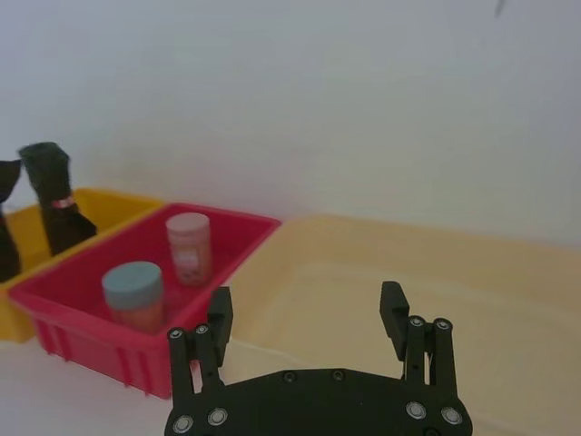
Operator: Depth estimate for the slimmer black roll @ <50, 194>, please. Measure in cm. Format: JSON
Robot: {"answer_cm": 44.2}
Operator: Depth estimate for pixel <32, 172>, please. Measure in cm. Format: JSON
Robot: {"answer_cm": 42.5}
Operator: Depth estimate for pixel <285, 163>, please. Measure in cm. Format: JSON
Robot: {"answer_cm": 46.1}
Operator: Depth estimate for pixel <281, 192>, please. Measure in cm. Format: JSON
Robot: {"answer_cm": 47.8}
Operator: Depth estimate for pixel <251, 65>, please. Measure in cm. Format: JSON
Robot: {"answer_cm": 42.4}
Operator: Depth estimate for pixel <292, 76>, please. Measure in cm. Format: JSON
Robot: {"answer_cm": 41.2}
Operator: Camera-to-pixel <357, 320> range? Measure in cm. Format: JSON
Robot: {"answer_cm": 39.3}
